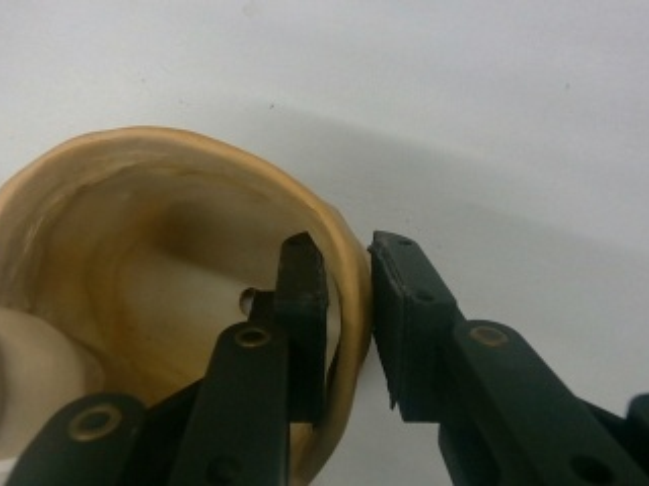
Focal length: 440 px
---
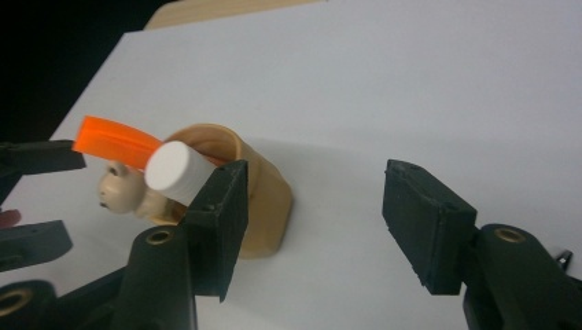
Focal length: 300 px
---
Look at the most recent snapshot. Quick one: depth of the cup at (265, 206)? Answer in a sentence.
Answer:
I'd say 18.1 centimeters.
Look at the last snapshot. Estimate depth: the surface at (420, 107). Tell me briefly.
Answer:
Around 21.1 centimeters.
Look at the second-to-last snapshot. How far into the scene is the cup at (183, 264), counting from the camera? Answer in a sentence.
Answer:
It's 15.5 centimeters away.
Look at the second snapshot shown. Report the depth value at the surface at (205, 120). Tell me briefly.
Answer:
Looks like 31.3 centimeters.
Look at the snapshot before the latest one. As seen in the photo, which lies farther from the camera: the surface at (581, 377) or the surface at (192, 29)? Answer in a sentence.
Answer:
I think the surface at (192, 29).
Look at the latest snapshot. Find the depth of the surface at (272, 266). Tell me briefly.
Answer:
Depth: 20.5 centimeters.
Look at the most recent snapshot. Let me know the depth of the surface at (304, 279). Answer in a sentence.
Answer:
It's roughly 19.1 centimeters from the lens.
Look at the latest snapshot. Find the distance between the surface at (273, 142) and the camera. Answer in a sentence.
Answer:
The camera is 25.7 centimeters from the surface at (273, 142).
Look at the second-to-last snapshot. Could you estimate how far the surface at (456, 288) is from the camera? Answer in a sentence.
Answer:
The depth is 13.9 centimeters.
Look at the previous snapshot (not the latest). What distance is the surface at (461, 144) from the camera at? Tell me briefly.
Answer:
Maybe 14.3 centimeters.
